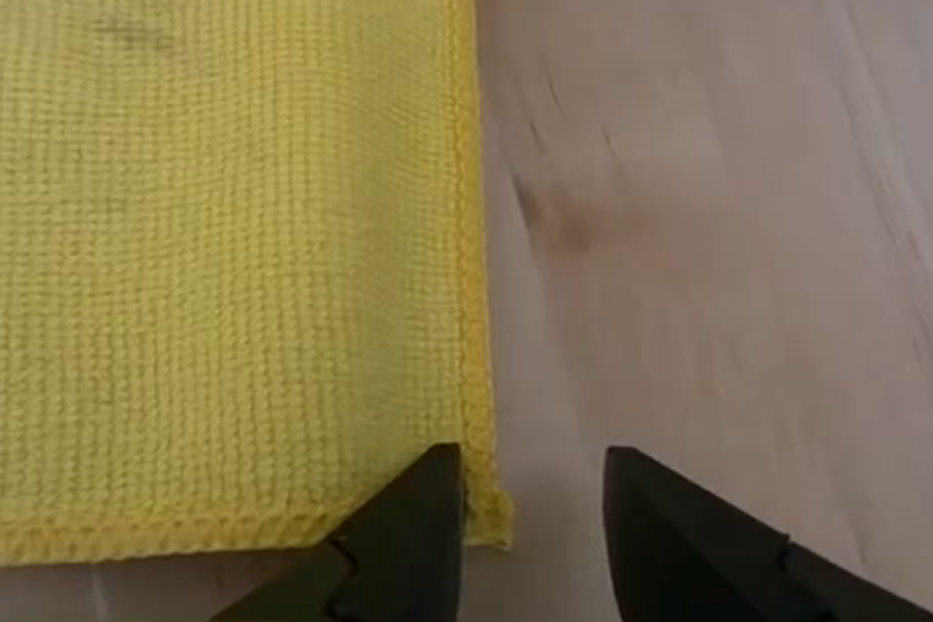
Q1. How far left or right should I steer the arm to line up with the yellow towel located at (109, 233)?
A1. Left by 2.5 in.

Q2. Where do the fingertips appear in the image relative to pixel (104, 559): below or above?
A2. Above.

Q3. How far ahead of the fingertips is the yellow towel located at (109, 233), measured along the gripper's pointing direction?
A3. ~0.5 in.

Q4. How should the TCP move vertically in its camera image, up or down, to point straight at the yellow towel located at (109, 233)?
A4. Up.

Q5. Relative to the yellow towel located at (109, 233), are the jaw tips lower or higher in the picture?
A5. Lower.

